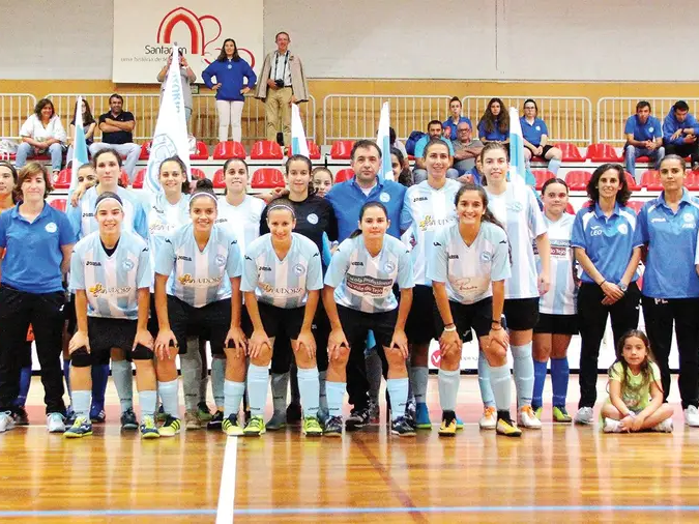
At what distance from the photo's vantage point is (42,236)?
6415 millimetres

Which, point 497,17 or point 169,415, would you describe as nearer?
point 169,415

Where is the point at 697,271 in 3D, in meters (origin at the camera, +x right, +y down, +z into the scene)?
(2.39, 0.07, 6.68)

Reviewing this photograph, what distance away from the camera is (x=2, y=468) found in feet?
16.2

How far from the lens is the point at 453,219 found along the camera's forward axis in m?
6.58

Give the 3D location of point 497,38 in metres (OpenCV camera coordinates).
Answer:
(2.71, -4.08, 17.71)

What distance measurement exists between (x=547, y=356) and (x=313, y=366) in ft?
6.12

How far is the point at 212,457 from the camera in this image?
5265mm

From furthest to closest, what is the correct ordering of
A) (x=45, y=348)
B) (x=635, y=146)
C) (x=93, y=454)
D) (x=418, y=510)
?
(x=635, y=146), (x=45, y=348), (x=93, y=454), (x=418, y=510)

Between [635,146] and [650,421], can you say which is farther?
[635,146]

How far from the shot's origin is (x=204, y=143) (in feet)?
54.0

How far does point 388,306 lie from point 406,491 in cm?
204

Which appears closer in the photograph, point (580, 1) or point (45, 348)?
point (45, 348)

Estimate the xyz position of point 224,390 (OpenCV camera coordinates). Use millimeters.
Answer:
(-836, 860, 6412)

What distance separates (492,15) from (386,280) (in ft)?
41.5

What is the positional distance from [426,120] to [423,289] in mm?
11067

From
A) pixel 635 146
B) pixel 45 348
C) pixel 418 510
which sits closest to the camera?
pixel 418 510

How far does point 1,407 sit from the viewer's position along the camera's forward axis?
6.41 metres

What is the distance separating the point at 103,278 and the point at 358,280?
1632mm

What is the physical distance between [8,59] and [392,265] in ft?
43.4

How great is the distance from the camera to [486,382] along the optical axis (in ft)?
21.4

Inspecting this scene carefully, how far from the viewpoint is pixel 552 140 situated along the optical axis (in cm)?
1731

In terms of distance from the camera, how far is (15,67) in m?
17.1
